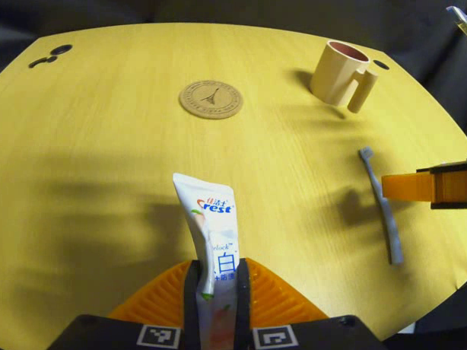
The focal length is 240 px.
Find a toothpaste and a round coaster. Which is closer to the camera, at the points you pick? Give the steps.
Toothpaste: at (214, 236), depth ~ 12.6 cm
Round coaster: at (211, 99), depth ~ 33.6 cm
Compare the depths: 12.6 < 33.6
Closer: toothpaste
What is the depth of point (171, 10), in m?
0.49
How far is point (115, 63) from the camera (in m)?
0.38
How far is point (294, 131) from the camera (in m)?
0.32
